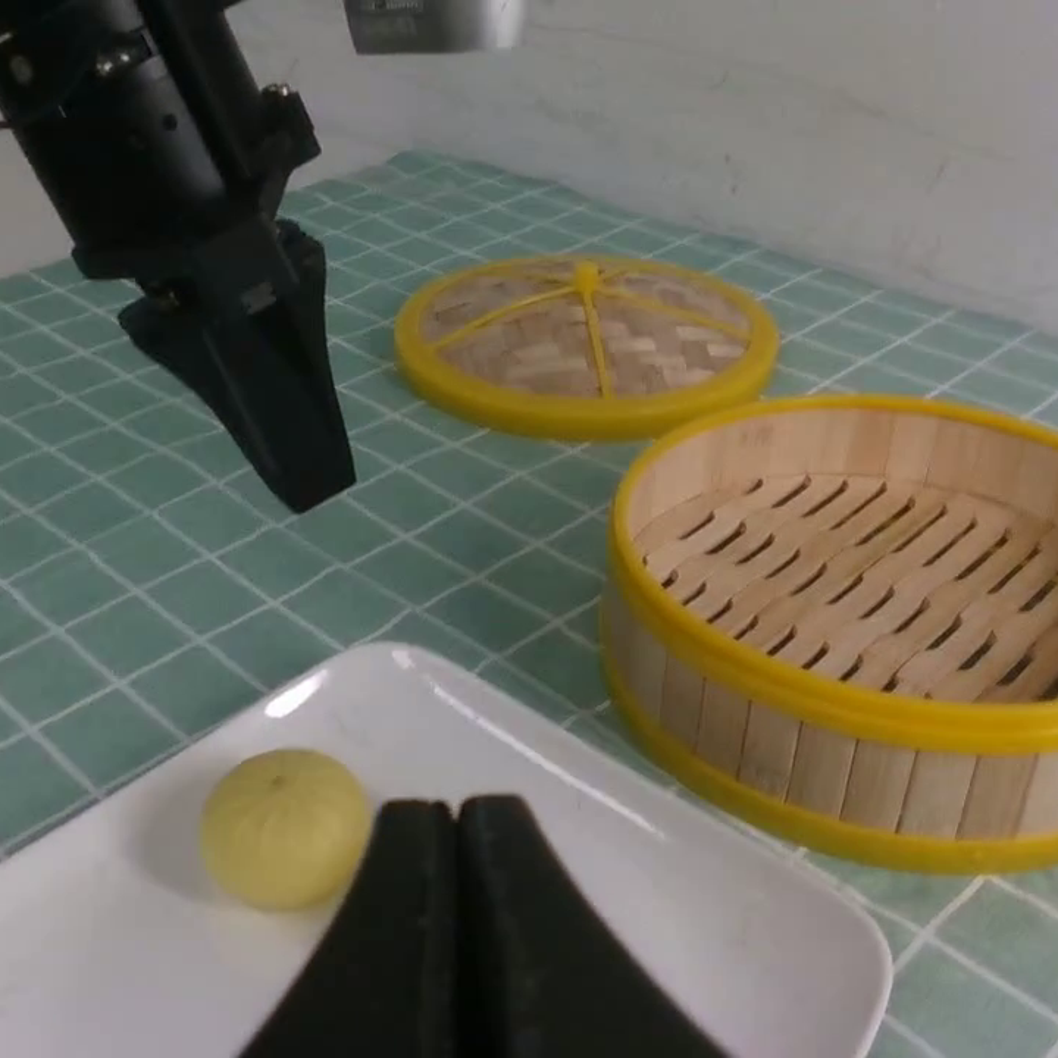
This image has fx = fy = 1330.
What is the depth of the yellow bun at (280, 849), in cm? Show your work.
True size ≈ 5.3 cm
Endpoints: (270, 912), (298, 748)
Apparent size = √((298 - 270)² + (912 - 748)²) = 166 px
Depth = focal length × true size / apparent size = 1330 × 5.3 / 166 = 42.5 cm
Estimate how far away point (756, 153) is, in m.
0.93
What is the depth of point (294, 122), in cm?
34.8
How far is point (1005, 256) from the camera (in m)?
0.83
